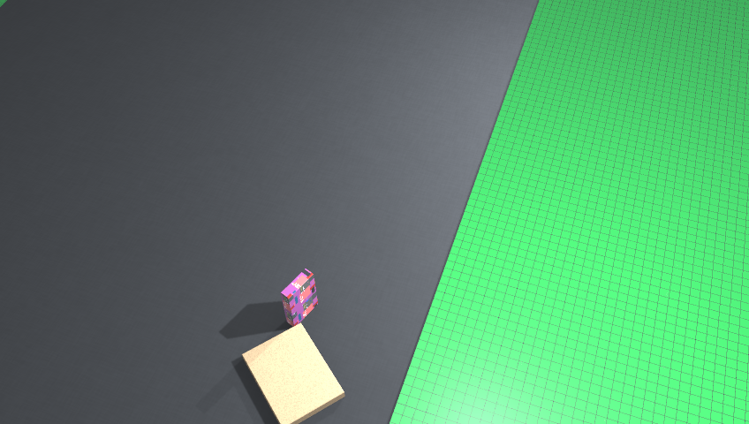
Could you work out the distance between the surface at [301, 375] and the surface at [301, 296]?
11.6 centimetres
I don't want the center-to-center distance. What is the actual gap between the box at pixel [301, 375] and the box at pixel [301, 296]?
0.5 centimetres
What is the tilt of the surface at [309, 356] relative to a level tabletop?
0 degrees
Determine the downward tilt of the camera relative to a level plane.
53 degrees
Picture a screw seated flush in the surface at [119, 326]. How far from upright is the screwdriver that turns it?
0 degrees
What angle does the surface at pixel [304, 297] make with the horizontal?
90 degrees
